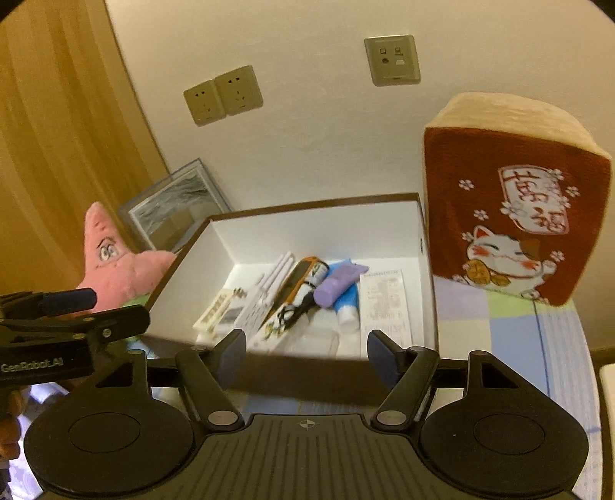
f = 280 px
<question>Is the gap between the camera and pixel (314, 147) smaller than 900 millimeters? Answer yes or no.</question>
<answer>Yes.</answer>
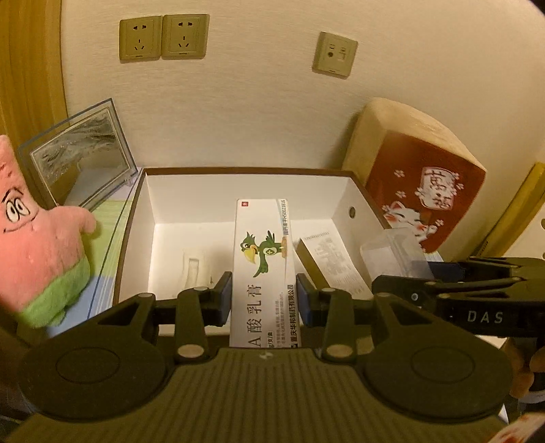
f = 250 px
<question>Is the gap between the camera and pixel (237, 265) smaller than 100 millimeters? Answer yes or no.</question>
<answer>No.</answer>
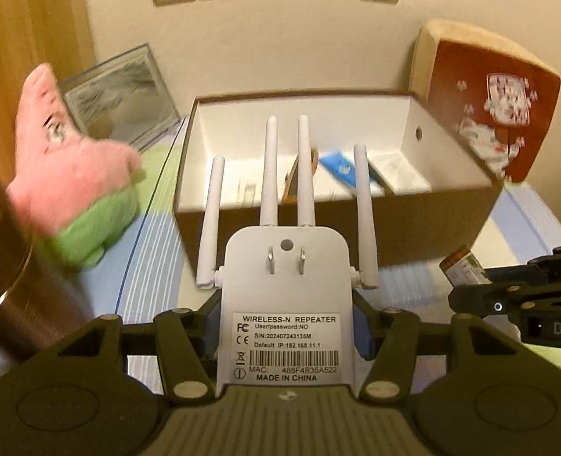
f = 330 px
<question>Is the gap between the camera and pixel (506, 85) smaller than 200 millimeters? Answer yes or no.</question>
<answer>No.</answer>
